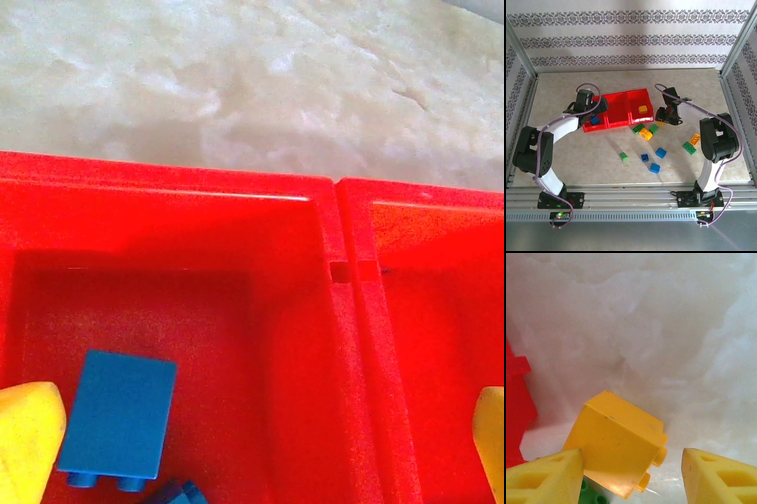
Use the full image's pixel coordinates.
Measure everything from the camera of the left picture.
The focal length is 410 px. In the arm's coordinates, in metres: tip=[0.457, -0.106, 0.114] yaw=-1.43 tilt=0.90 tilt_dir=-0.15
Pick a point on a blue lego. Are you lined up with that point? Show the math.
Blue lego: at (116, 421)
Spot straight below the gripper: (191, 414)
Offset right in the image: about -0.031 m
Offset up in the image: about -0.004 m
Image right, in the arm's axes = (cos(yaw), sin(yaw)) = (cos(-1.43), sin(-1.43)) = (0.140, -0.990)
Image up, in the arm's axes = (-sin(yaw), cos(yaw)) = (0.990, 0.140)
Move = offset right * image right + offset up * image up = -0.031 * (0.140, -0.990) + (-0.004) * (0.990, 0.140) = (-0.008, 0.030) m
Goal = tip + move = (0.457, -0.106) + (-0.008, 0.030) = (0.449, -0.076) m
Length of the move = sqrt((-0.008)^2 + 0.030^2) = 0.031 m
Lined up (within 0.02 m)? 0.031 >= 0.02, so no
